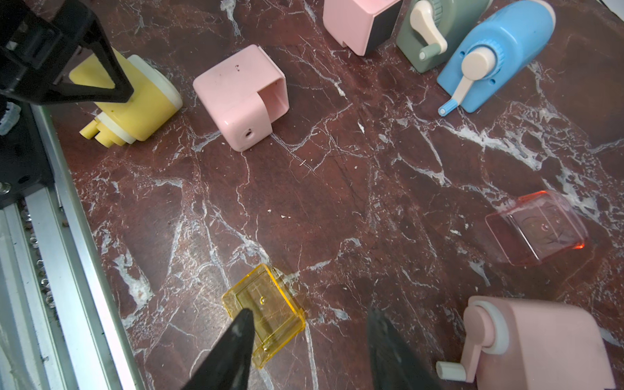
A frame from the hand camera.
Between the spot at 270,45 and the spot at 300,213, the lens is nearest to the spot at 300,213.
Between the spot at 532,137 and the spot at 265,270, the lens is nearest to the spot at 265,270.
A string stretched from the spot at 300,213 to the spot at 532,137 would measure 28.2 centimeters.
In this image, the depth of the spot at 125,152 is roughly 25.1 centimeters.
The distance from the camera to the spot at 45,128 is 25.5 centimeters.
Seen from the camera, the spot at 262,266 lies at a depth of 22.3 centimeters.
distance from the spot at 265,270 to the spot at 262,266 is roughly 0.5 centimeters
